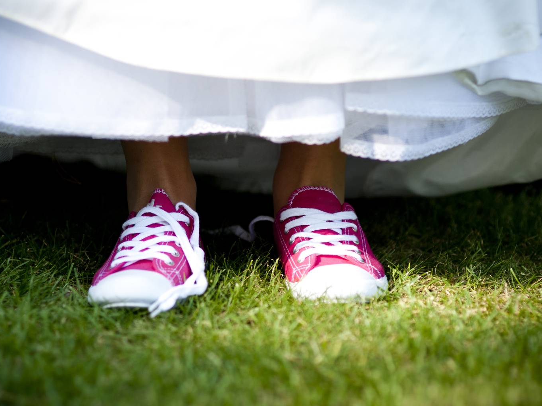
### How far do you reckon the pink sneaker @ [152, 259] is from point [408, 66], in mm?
Roughly 287 millimeters.

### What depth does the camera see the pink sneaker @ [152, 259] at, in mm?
Somewhere near 731 millimeters.

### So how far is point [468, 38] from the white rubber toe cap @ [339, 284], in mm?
roughly 248 millimeters

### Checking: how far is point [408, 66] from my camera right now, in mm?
Point [408, 66] sits about 685 millimeters away.

